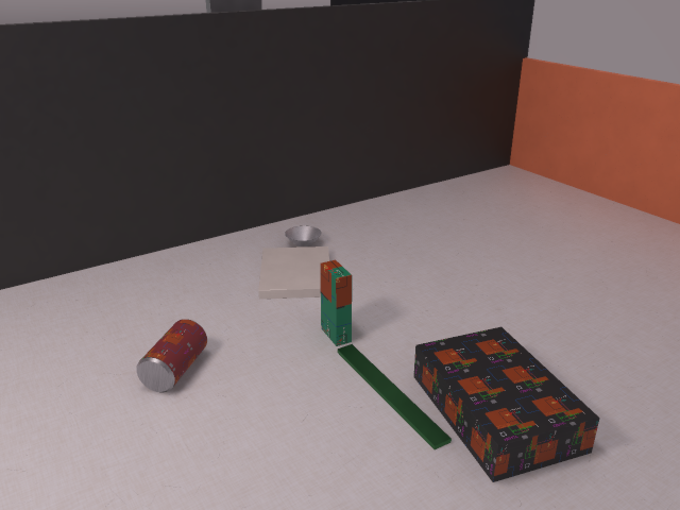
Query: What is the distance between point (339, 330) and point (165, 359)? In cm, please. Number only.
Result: 29.7
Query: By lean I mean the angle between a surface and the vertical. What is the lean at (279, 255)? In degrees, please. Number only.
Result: 90
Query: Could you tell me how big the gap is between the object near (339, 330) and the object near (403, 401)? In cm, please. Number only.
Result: 1.4
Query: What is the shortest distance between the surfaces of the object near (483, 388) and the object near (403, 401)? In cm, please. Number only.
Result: 1.5
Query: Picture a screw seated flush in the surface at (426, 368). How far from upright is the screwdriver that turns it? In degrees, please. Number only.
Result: 89
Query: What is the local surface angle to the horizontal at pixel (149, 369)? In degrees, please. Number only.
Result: 90
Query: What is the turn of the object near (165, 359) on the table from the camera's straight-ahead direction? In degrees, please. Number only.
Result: 15
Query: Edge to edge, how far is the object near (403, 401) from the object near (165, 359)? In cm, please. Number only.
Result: 22.2
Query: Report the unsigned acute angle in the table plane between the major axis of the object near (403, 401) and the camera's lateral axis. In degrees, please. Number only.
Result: 60
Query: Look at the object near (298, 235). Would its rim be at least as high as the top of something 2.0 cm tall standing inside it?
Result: yes
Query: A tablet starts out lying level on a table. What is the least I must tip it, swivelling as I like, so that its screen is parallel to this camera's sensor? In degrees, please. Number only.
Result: 64
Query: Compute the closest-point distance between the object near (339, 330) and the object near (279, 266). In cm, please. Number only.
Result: 10.3
